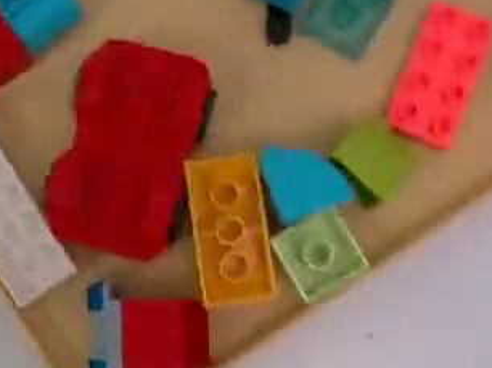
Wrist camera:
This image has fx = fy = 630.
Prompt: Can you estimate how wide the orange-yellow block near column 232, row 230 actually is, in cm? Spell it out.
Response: three centimetres

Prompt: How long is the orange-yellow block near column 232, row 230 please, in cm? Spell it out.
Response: seven centimetres

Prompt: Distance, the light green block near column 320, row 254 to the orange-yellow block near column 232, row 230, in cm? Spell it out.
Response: four centimetres

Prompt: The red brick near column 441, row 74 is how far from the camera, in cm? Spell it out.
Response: twenty-nine centimetres

